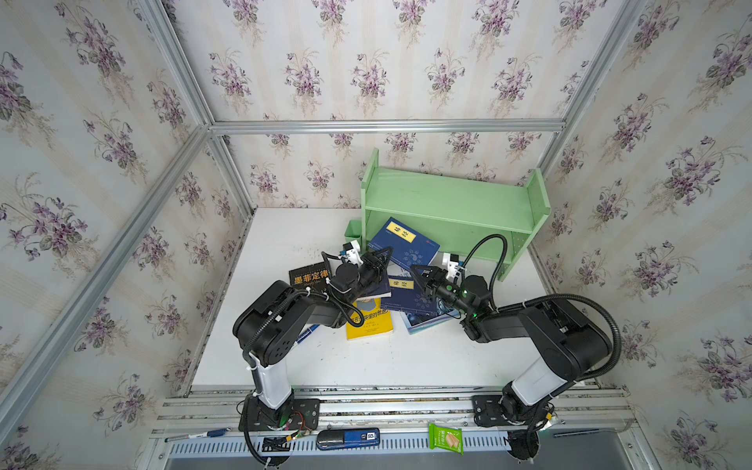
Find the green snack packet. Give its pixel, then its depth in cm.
(451, 439), 70.0 cm
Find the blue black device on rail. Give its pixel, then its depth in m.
(329, 438), 0.661 m
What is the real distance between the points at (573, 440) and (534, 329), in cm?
46.7
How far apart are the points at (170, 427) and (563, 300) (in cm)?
95.8
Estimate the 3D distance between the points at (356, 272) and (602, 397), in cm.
76.4
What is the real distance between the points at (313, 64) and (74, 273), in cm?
79.4
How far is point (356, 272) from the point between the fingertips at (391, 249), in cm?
19.1
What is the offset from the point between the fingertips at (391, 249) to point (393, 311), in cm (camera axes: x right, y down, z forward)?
1.1, 20.0, 4.6
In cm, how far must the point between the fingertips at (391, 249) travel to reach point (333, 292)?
23.7
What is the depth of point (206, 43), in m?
0.843
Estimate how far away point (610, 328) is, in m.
0.436
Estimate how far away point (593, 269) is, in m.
0.902
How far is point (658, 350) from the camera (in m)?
0.698
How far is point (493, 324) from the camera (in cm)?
64.7
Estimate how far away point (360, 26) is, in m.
0.819
